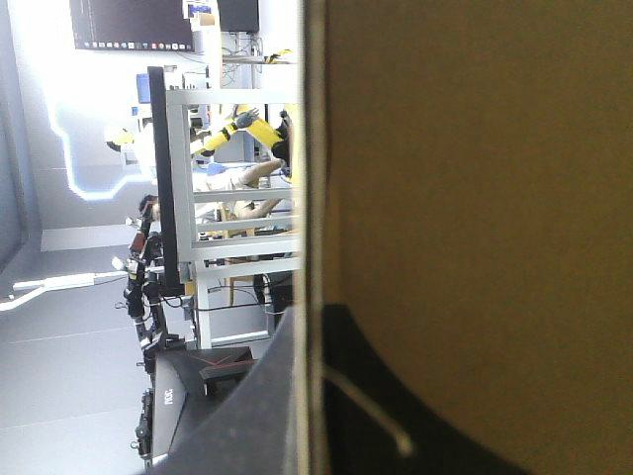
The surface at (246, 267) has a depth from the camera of 1.9 metres.
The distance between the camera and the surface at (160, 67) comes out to 1.5 metres.
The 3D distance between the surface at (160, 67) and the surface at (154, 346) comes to 1.1 metres.
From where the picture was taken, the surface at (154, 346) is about 2.0 metres away.
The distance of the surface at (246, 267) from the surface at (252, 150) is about 3.0 metres.
